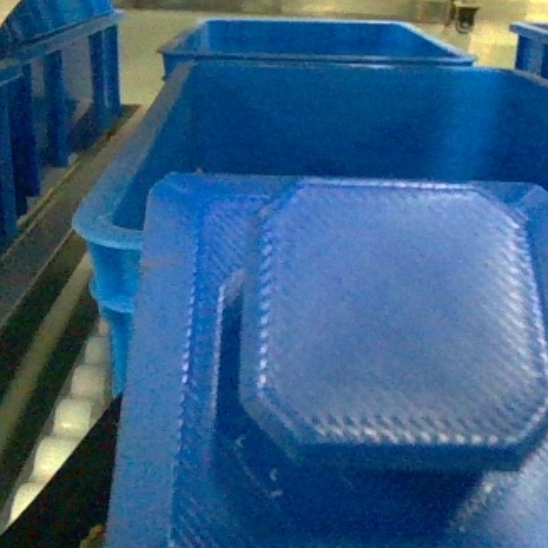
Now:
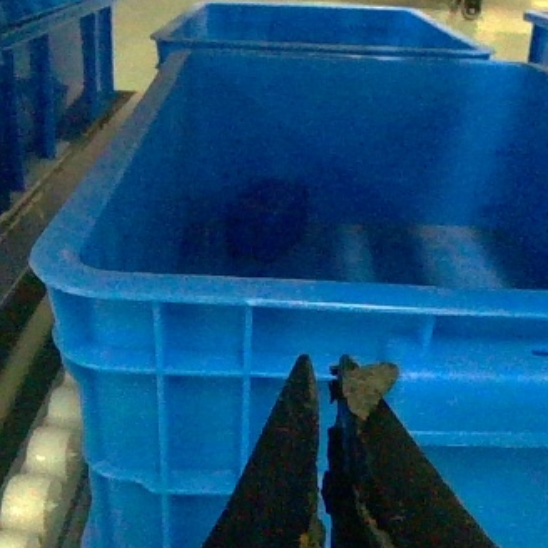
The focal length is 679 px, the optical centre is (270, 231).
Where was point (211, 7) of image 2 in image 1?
[212, 23]
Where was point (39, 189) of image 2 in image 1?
[52, 196]
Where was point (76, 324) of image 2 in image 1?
[110, 276]
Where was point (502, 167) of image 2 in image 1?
[486, 166]
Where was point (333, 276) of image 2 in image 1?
hidden
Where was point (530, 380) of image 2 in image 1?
hidden
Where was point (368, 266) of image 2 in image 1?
hidden
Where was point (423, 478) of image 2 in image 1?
on the gripper
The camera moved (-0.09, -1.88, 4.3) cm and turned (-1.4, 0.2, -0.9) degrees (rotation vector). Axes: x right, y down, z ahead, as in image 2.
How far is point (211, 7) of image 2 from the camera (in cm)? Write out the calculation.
Match in image 1: (212, 23)
Lens distortion: small
Corrected for the turn = (212, 23) rotated by (1.4, -0.2, 0.9) degrees = (213, 4)
Parallax in y = 4 - 7 = -3 px, too small to triangulate
Estimated depth ≈ 98.6 cm
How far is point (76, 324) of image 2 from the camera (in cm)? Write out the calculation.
Match in image 1: (110, 276)
Lens distortion: small
Corrected for the turn = (110, 276) rotated by (1.4, -0.2, 0.9) degrees = (107, 257)
Parallax in y = 257 - 324 = -67 px
Pixels from centre = 257 - 231 = 26 px
Depth = (focal length · move down - pixels from centre · move ahead) / parallax = (679 · (-1.88) - 26 · 4.3) / (-67) = (-1276.52 - 111.8) / (-67) = -1388.32 / (-67) = 20.7 cm
